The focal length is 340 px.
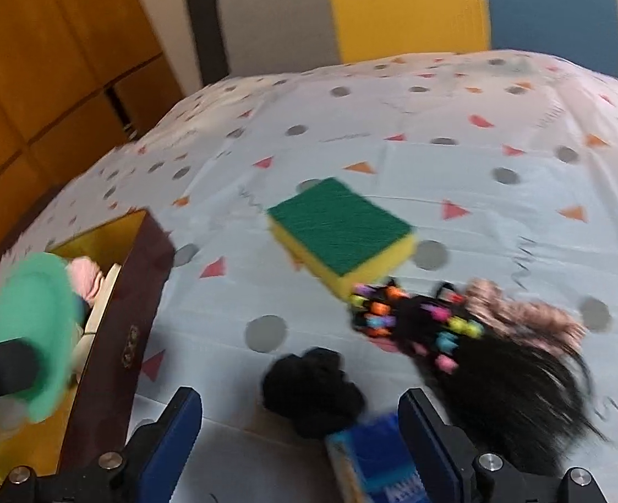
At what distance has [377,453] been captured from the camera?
134mm

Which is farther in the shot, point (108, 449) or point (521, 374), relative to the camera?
point (108, 449)

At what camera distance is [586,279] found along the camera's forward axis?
0.196 meters

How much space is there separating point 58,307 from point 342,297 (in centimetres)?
17.4

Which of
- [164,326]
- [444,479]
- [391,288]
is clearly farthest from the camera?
[164,326]

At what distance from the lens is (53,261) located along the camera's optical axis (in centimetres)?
11.1

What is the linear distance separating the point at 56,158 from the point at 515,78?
1277mm

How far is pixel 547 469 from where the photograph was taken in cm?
10.4

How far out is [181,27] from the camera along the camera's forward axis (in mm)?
1149

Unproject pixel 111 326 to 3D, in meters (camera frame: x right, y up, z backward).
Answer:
(-0.139, -0.048, -0.205)

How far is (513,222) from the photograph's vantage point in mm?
252

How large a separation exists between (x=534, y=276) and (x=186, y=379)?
26.3cm

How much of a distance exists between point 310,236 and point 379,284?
0.061 m

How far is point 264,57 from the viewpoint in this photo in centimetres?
88.0

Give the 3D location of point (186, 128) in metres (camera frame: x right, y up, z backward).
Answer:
(-0.228, 0.242, -0.589)

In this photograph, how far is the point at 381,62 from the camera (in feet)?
2.405

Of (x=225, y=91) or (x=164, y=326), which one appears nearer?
(x=164, y=326)

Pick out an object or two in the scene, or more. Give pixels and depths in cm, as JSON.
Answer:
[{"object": "pinkish scrunchie", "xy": [526, 314], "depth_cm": 17.8}, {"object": "black scrunchie", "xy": [312, 396], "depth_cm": 16.0}, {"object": "blue-and-yellow packet", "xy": [388, 489], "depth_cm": 12.1}]
